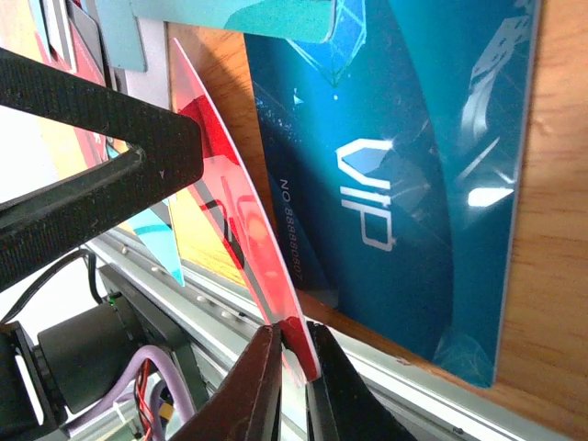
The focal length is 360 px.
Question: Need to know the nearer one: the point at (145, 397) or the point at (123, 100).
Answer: the point at (123, 100)

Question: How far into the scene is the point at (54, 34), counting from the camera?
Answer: 183 millimetres

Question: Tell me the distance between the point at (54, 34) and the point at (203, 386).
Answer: 208 millimetres

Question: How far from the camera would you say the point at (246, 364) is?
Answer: 71 millimetres

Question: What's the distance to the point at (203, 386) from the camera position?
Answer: 214 millimetres

